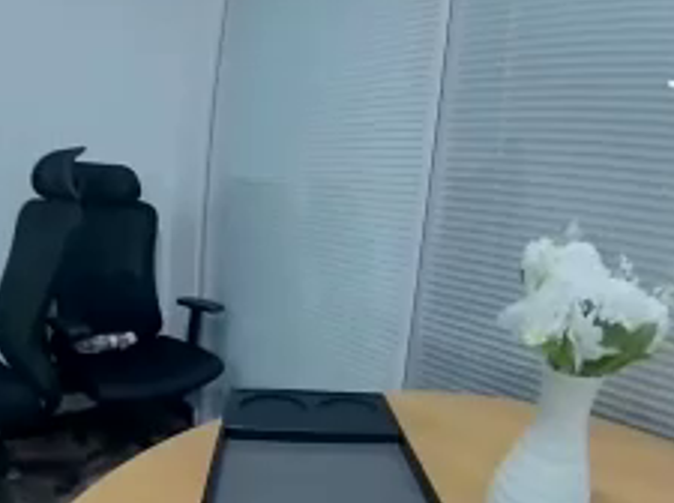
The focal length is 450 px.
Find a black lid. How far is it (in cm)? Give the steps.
Location: (310, 474)
Opposite edges: (211, 462), (417, 462)
Apparent size = 417 - 211 = 206 px
Physical size ≈ 21.0 cm
Depth = focal length · physical size / apparent size = 450 · 21.0 / 206 = 45.9 cm
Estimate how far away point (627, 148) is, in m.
0.756
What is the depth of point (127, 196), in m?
1.639
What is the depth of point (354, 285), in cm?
123.9
